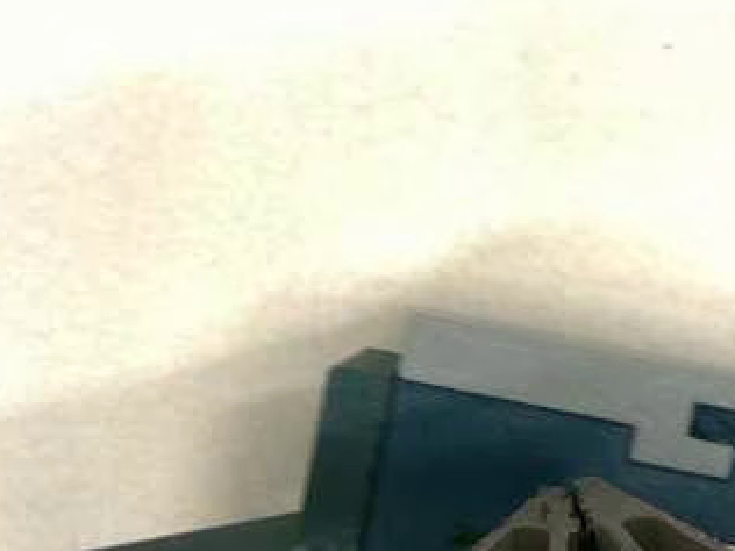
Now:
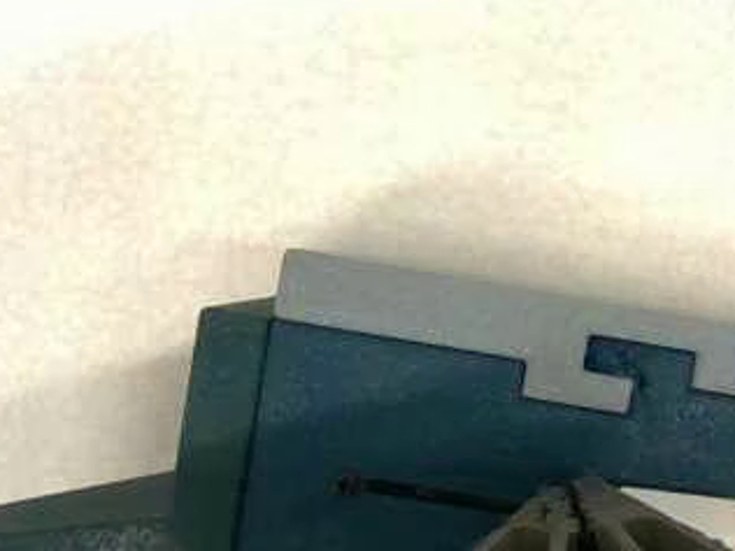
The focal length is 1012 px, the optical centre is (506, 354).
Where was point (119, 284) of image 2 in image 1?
[208, 332]
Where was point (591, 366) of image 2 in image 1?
[696, 433]
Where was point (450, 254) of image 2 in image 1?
[526, 312]
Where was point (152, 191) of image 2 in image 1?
[244, 243]
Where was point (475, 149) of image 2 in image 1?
[554, 213]
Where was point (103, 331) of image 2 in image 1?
[191, 376]
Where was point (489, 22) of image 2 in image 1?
[572, 92]
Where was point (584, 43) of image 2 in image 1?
[662, 114]
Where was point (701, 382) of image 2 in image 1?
out of view
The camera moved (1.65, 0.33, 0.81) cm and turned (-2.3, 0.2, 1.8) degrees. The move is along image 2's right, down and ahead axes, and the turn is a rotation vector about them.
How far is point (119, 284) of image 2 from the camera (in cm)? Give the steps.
In image 1: (208, 332)
Lens distortion: small
With the camera's turn undone = (208, 332) rotated by (2.3, -0.2, -1.8) degrees = (203, 301)
Parallax in x = 203 - 119 = 84 px
Pixels from centre = 203 - 506 = -303 px
Depth = (focal length · move right - pixels from centre · move ahead) / parallax = (1012 · 1.65 - (-303) · 0.81) / 84 = (1669.8 - (-245.43)) / 84 = 1915.23 / 84 = 22.8 cm
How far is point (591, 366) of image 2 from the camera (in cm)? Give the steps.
In image 1: (696, 433)
Lens distortion: small
With the camera's turn undone = (696, 433) rotated by (2.3, -0.2, -1.8) degrees = (694, 386)
Parallax in x = 694 - 591 = 103 px
Pixels from centre = 694 - 506 = 188 px
Depth = (focal length · move right - pixels from centre · move ahead) / parallax = (1012 · 1.65 - 188 · 0.81) / 103 = (1669.8 - 152.28) / 103 = 1517.52 / 103 = 14.7 cm
